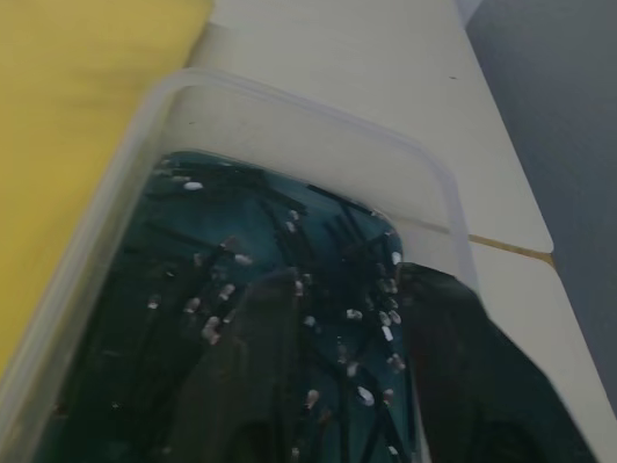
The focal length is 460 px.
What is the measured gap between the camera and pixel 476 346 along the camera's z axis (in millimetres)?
70

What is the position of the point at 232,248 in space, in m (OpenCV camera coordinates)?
(-0.031, 0.007, 0.185)

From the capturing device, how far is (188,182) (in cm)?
19.4

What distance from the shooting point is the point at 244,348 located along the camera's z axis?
0.07m

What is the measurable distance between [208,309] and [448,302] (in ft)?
0.34

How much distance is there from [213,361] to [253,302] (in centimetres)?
1.5

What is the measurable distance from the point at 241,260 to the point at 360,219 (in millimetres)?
62

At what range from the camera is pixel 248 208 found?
0.20 meters

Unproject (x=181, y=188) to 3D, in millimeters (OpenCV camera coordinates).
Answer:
(-53, -18, 191)

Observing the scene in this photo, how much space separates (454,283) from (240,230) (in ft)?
0.39

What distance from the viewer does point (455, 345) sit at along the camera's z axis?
0.07 metres

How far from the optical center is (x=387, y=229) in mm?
220

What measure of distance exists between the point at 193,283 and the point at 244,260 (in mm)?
23

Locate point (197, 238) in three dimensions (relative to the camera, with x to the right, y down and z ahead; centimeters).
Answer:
(-4.4, 0.3, 18.2)

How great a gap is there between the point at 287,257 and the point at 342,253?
0.03 m

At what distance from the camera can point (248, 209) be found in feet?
0.65

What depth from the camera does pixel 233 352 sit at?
0.07 m

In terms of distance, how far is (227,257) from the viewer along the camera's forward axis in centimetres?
18.2
